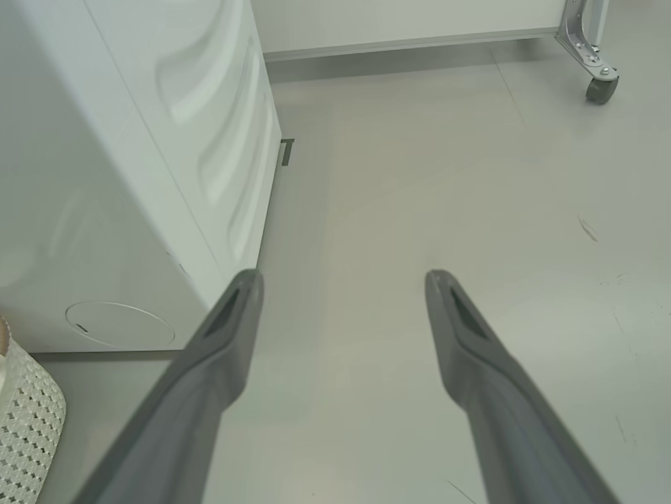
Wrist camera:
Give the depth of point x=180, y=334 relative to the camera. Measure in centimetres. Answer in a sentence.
The range from the camera to point x=180, y=334 is 45.9 centimetres.
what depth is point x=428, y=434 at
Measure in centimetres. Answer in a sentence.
Along the camera's viewing axis, point x=428, y=434 is 43.1 centimetres out.
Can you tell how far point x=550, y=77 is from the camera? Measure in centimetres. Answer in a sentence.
Point x=550, y=77 lies at roughly 92.0 centimetres from the camera.
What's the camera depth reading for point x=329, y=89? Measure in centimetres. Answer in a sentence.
From the lens, point x=329, y=89 is about 100.8 centimetres away.
